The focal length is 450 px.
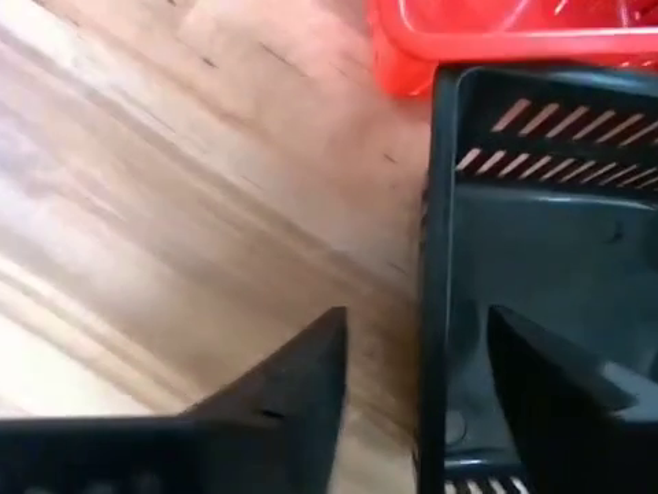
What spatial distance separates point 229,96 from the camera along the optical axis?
5.19 inches

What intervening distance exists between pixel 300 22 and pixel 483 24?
0.190 feet

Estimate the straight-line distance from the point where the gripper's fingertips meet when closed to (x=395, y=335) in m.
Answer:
0.028

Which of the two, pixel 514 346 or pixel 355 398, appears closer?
pixel 514 346

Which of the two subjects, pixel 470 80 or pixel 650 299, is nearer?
pixel 470 80

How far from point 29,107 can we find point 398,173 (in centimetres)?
10.1

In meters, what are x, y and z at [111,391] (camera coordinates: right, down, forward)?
(-0.057, 0.038, 0.125)

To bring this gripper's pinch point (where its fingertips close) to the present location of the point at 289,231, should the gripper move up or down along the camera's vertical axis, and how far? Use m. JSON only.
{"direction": "up", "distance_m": 0.024}

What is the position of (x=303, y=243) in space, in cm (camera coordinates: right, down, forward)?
(-0.7, -0.1, 13.2)

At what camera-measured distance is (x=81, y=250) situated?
0.126 meters

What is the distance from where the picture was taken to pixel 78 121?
0.128 metres

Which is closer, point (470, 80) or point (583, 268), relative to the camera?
point (470, 80)

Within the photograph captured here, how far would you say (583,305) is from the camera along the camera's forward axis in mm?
136

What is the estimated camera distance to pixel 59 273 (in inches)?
4.93

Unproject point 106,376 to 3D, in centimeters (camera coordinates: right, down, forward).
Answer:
(-5.8, 3.4, 12.5)

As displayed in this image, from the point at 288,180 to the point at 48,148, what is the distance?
63 mm

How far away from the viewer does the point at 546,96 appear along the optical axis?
3.23 inches

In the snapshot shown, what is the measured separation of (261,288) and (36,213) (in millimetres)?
61

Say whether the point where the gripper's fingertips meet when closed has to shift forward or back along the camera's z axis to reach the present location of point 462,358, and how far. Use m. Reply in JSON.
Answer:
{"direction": "forward", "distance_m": 0.026}

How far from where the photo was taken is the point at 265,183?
0.132 metres

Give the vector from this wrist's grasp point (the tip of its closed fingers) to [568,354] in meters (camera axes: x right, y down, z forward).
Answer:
(0.018, 0.000, -0.033)

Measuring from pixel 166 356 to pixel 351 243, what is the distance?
0.196ft

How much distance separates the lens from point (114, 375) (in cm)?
12.5

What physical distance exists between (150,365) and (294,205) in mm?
59

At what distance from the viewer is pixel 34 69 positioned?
0.127 metres
